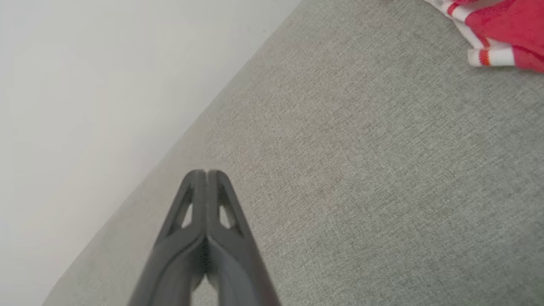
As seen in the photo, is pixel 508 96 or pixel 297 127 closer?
pixel 508 96

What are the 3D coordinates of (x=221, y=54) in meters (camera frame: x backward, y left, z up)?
(-0.582, 0.081, 0.161)

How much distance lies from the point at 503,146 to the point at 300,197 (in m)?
0.106

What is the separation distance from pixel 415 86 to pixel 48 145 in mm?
555

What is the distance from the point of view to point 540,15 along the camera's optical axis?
0.553ft

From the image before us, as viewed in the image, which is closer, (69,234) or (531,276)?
(531,276)

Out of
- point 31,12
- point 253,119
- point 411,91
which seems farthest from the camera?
point 31,12

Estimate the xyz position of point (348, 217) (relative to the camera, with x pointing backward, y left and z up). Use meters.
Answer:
(-0.205, -0.038, -0.033)

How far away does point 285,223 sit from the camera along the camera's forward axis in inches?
9.21

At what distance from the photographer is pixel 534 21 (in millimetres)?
170

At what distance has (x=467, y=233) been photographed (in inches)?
6.47

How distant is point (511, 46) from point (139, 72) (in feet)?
1.639

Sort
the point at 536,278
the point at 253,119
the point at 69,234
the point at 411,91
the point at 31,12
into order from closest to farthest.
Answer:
the point at 536,278 → the point at 411,91 → the point at 253,119 → the point at 31,12 → the point at 69,234

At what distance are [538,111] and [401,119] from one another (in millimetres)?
58

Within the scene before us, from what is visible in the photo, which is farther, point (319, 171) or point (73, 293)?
point (73, 293)

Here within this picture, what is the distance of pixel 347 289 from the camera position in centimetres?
19.0

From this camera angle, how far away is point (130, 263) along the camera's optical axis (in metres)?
0.371

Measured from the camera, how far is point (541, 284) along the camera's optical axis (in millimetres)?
142

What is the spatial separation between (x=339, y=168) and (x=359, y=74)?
6.7 centimetres

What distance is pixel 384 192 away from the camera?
0.649 feet

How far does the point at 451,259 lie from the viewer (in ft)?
0.540

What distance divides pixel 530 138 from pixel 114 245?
42.5 centimetres

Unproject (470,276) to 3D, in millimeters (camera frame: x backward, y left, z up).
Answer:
(-157, -73, -46)
